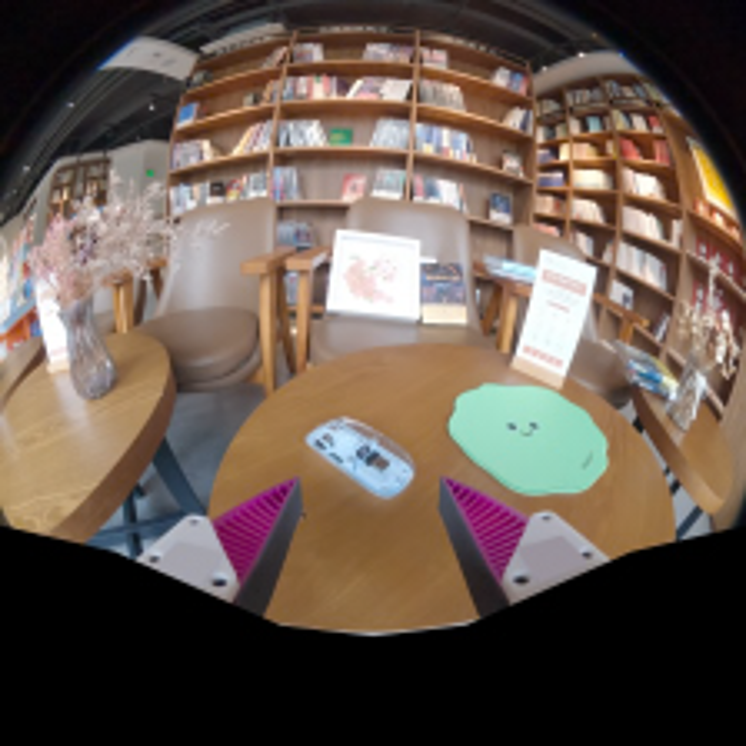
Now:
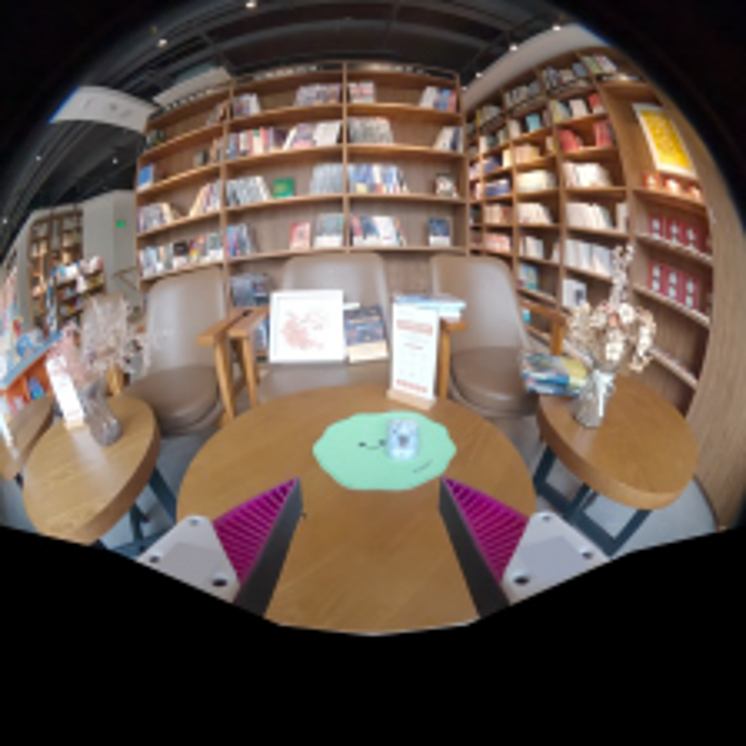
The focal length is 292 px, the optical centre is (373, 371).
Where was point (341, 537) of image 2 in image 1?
hidden
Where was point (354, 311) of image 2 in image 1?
[431, 266]
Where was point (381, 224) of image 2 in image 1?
[444, 188]
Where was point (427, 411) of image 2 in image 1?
[560, 389]
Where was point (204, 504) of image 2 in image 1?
hidden
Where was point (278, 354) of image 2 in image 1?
[337, 302]
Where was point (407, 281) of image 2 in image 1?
hidden
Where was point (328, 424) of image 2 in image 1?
[456, 394]
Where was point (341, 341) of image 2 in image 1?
[415, 297]
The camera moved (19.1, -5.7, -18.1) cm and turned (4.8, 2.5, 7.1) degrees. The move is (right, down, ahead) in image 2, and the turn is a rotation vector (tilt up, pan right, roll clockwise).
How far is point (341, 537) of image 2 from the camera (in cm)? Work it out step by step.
Same point in image 1: hidden, so can't triangulate
Depth ≈ 34.9 cm
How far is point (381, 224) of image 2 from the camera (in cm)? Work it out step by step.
Same point in image 1: (444, 188)
Lens distortion: too large to triangulate
Depth ≈ 184.2 cm
